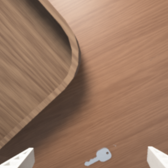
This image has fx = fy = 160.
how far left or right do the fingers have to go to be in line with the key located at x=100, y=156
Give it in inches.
Right by 0.5 inches

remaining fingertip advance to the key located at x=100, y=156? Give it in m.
0.079 metres

